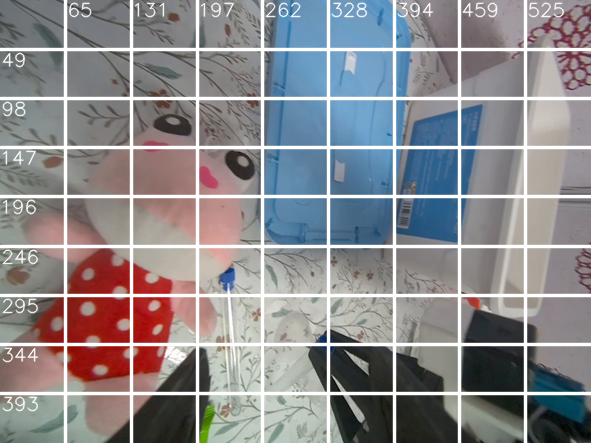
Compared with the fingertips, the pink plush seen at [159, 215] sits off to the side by 8.0 cm left.
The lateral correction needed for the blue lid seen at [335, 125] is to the right.
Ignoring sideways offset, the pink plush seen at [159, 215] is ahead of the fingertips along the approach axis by 7.8 cm.
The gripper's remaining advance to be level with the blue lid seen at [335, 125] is 29.0 cm.
